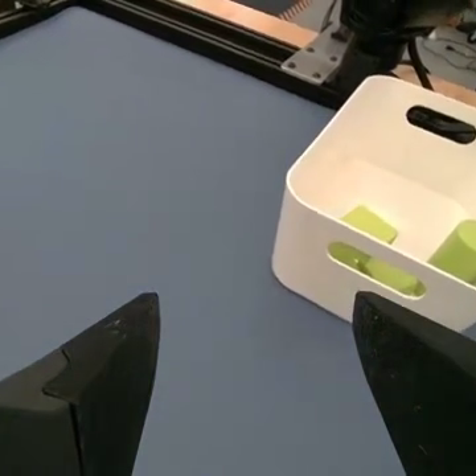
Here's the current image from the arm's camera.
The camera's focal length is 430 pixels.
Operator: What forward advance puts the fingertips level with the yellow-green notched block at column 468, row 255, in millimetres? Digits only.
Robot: 142
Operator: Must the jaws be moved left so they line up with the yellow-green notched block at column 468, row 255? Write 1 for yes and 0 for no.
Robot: 0
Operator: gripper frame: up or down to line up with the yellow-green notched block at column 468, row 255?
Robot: down
